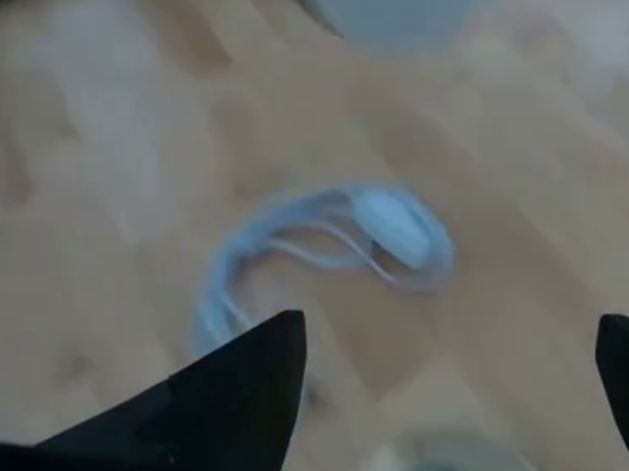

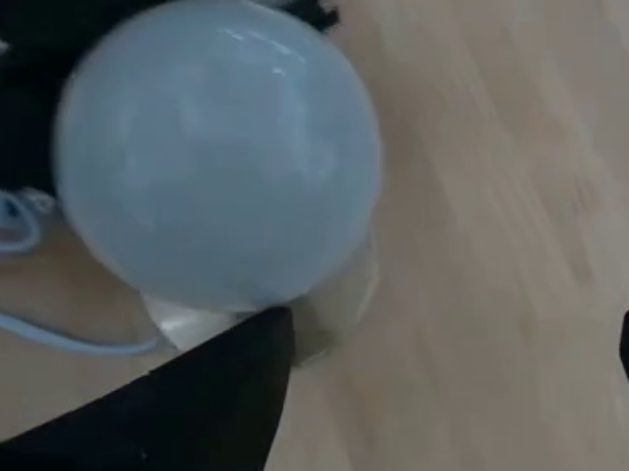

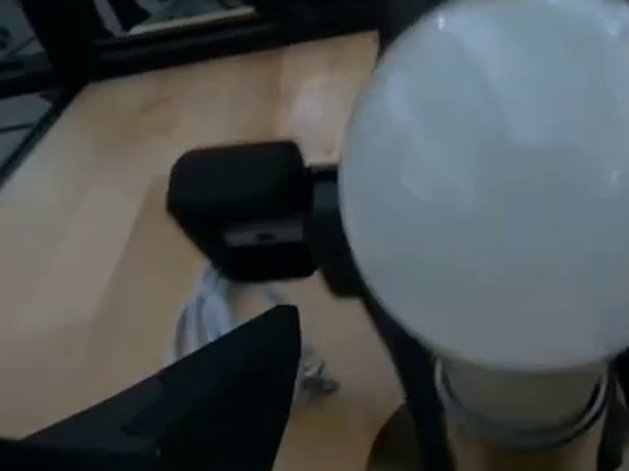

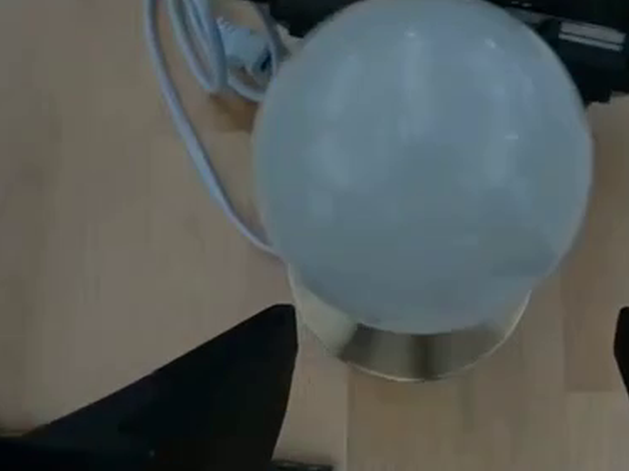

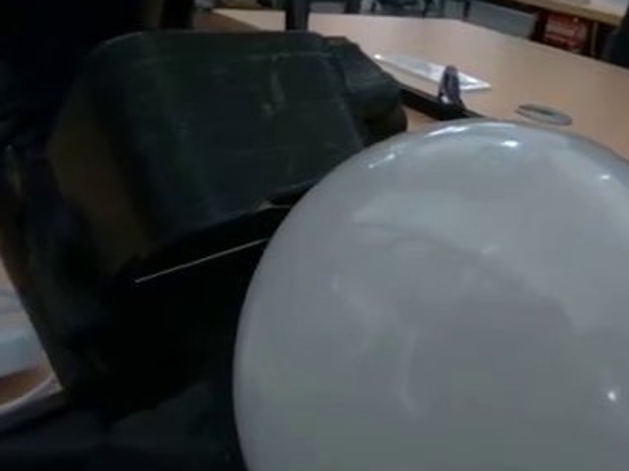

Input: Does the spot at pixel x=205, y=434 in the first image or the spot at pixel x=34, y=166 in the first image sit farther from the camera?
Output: The spot at pixel x=34, y=166 in the first image.
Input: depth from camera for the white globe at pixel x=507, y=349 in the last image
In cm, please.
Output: Approximately 5.6 cm.
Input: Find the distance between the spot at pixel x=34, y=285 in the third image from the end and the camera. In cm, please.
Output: The camera is 32.4 cm from the spot at pixel x=34, y=285 in the third image from the end.
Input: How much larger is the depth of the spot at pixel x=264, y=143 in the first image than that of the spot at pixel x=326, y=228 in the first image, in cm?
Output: I'd say 5.6 cm.
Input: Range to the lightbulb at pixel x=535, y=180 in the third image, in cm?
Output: Roughly 6.4 cm.
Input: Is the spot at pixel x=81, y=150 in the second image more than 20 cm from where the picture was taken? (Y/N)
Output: N
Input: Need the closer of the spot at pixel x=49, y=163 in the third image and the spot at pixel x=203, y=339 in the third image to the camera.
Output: The spot at pixel x=203, y=339 in the third image, by the look of it.
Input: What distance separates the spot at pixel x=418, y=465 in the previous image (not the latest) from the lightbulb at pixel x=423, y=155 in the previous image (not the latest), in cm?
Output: Just about 15.6 cm.
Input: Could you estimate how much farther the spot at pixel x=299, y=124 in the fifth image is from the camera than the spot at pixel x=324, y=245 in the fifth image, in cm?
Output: By about 3.3 cm.
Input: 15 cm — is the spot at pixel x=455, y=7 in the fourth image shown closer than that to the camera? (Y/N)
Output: Y
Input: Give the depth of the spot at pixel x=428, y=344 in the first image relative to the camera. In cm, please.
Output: It's roughly 28.6 cm from the lens.
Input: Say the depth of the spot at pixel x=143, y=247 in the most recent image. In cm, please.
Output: 9.2 cm from the camera.
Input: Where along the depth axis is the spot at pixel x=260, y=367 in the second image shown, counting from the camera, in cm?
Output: The spot at pixel x=260, y=367 in the second image shown sits about 9.4 cm away.
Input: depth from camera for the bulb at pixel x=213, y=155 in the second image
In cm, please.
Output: Looks like 9.2 cm.
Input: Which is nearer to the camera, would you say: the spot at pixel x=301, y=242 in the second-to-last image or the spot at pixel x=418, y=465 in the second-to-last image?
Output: The spot at pixel x=301, y=242 in the second-to-last image sits closer.
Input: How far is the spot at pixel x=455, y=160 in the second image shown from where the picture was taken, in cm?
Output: The spot at pixel x=455, y=160 in the second image shown sits about 25.5 cm away.
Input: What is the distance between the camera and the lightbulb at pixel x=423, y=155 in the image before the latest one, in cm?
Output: Somewhere near 8.5 cm.
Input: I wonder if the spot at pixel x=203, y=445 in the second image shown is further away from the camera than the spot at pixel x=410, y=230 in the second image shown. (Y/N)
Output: N
